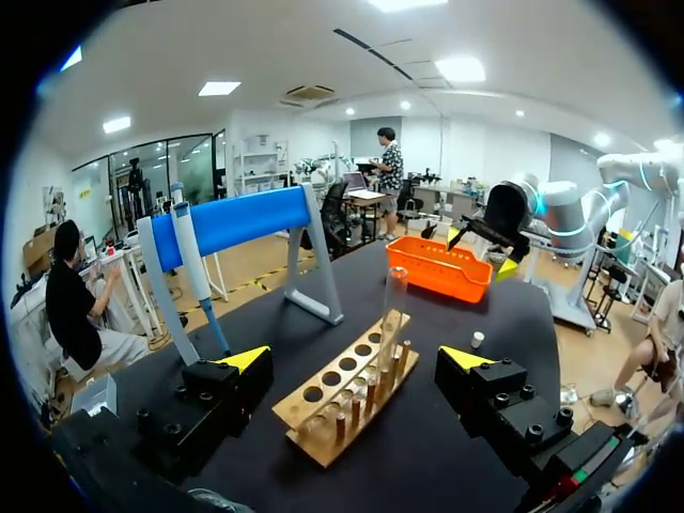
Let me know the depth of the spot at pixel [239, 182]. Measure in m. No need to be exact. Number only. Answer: 4.0
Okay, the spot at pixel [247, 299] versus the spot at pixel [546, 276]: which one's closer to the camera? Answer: spot at pixel [247, 299]
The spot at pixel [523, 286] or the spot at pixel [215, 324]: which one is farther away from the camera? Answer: spot at pixel [523, 286]
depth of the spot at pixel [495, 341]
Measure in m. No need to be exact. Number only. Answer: 0.4
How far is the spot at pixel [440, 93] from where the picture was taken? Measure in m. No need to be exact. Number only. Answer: 2.8
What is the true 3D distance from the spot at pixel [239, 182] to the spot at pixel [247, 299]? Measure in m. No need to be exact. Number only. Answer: 3.3
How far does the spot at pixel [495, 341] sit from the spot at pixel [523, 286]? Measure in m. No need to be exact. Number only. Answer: 0.3
